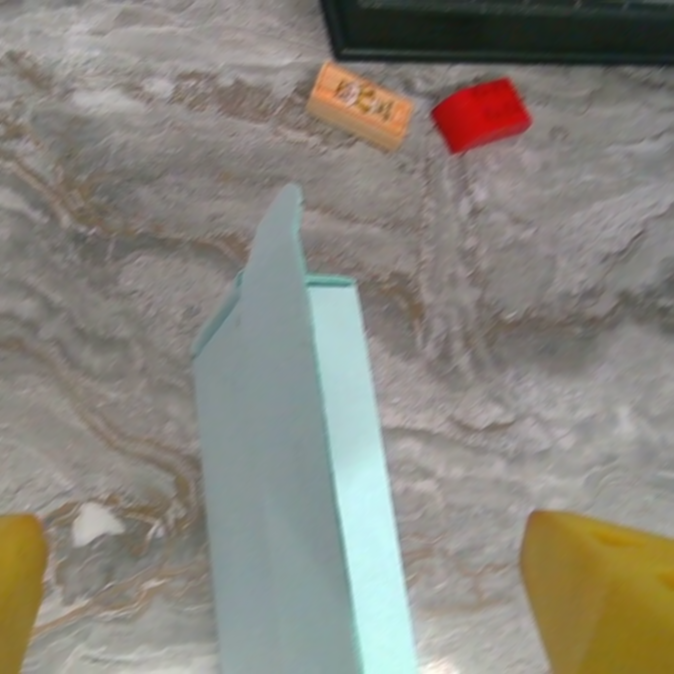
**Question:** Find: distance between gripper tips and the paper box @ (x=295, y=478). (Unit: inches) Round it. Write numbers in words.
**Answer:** Two inches

